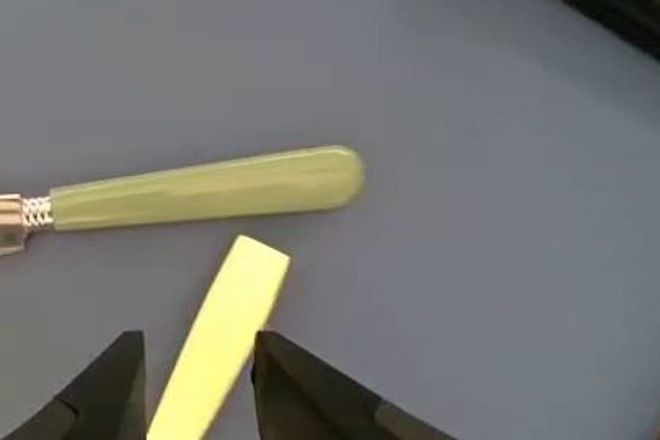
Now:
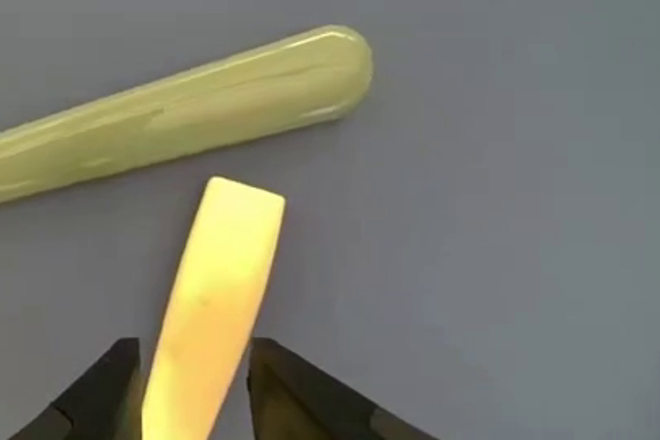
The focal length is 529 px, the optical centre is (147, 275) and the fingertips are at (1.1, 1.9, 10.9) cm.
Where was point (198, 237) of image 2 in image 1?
[223, 276]
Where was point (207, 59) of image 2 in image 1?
[246, 154]
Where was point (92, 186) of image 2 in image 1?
[154, 228]
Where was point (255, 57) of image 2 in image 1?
[277, 158]
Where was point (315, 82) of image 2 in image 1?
[320, 181]
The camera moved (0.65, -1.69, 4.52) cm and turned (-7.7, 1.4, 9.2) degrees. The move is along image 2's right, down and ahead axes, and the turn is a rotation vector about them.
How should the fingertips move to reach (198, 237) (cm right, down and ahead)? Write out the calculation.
Same point in image 1: (223, 276)
Lens distortion: small
Corrected for the turn = (223, 276) rotated by (7.7, -1.4, -9.2) degrees = (204, 194)
Disparity in y = 194 − 237 = -43 px
Pixels from centre = 194 − 275 = -81 px
Depth = (focal length × move down − pixels from centre × move ahead) ÷ disparity = (529 × (-1.69) − (-81) × 4.52) ÷ (-43) = (-894.01 − (-366.12)) ÷ (-43) = -527.89 ÷ (-43) = 12.3 cm
Right of the camera = (x − centre x) × depth ÷ focal length = (198 − 147) × 12.3 ÷ 529 = 1.2 cm
Down from the camera = (y − centre y) × depth ÷ focal length = (237 − 275) × 12.3 ÷ 529 = -0.9 cm
From the fingertips = (right, down, depth) − fingertips = (1.2, -0.9, 12.3) − (1.1, 1.9, 10.9) = (0.1, -2.8, 1.4) cm
Would the fingertips close on that exact spot? no
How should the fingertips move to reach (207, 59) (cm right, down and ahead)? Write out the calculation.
Same point in image 1: (246, 154)
Lens distortion: small
Corrected for the turn = (246, 154) rotated by (7.7, -1.4, -9.2) degrees = (209, 63)
Disparity in y = 63 − 59 = 4 px, too small to triangulate
Estimated depth ≈ 11.7 cm
Right of the camera = (x − centre x) × depth ÷ focal length = (207 − 147) × 11.7 ÷ 529 = 1.3 cm
Down from the camera = (y − centre y) × depth ÷ focal length = (59 − 275) × 11.7 ÷ 529 = -4.8 cm
From the fingertips = (right, down, depth) − fingertips = (1.3, -4.8, 11.7) − (1.1, 1.9, 10.9) = (0.2, -6.7, 0.8) cm
Would the fingertips close on that exact spot? no
